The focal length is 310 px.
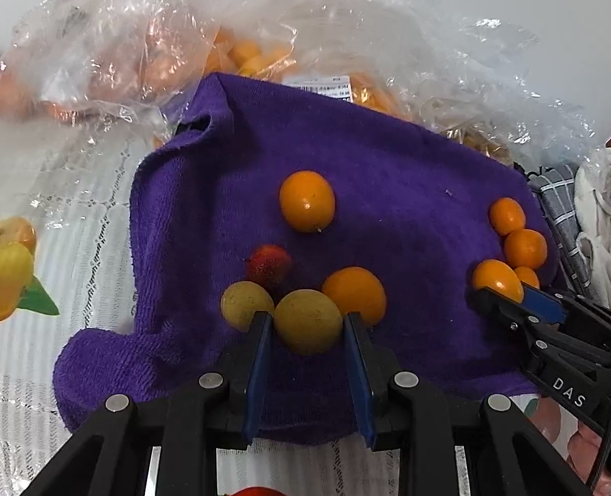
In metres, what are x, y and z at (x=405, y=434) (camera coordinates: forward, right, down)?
(0.064, 0.024, 0.046)

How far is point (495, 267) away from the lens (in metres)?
0.185

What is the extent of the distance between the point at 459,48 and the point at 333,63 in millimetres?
137

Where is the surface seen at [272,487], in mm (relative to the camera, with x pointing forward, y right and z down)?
(115, -16, 113)

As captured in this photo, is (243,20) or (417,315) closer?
(417,315)

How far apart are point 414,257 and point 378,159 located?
0.089 meters

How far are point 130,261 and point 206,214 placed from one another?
50mm

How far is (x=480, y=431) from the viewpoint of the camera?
0.200ft

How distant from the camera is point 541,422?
0.174 metres

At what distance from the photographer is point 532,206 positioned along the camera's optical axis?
265 mm

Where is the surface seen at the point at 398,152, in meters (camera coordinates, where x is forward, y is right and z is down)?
(0.247, 0.078, -0.080)

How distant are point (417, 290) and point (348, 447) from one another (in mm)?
107

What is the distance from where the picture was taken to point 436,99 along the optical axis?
9.81 inches

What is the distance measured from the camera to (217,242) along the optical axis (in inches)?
6.51

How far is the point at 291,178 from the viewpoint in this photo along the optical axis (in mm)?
173

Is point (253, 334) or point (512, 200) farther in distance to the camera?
point (512, 200)

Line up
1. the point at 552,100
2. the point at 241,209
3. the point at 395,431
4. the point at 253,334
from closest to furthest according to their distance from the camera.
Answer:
the point at 395,431, the point at 253,334, the point at 241,209, the point at 552,100

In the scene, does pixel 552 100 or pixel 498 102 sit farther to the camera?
pixel 552 100

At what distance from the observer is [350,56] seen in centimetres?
22.5

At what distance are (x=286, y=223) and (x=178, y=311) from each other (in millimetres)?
85

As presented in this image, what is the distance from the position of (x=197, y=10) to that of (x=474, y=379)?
0.998 ft

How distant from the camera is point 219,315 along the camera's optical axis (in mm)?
146

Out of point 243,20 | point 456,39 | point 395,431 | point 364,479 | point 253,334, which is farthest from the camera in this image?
point 456,39
